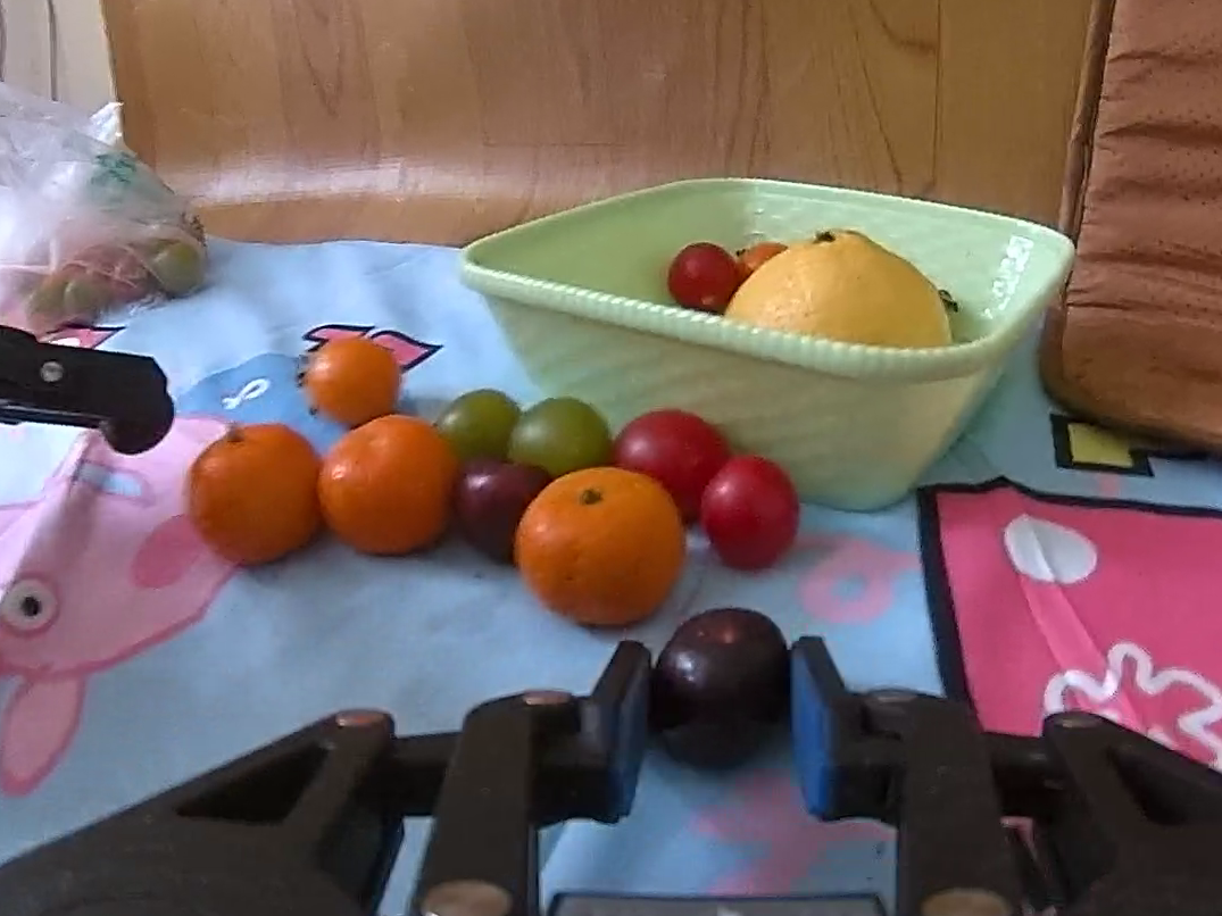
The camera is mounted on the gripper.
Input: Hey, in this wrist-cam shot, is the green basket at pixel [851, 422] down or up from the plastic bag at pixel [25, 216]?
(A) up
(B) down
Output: B
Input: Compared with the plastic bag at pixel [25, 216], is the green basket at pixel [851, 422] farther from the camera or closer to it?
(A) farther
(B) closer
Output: B
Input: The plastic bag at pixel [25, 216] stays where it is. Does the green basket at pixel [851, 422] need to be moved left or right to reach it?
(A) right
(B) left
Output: B
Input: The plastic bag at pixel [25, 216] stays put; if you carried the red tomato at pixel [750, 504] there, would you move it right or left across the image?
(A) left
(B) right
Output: A
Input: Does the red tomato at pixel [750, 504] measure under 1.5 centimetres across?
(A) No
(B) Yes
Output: A
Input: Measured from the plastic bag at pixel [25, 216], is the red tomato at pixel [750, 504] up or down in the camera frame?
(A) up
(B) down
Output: B
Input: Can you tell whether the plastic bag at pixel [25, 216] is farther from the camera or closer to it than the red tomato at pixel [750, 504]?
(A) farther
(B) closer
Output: A
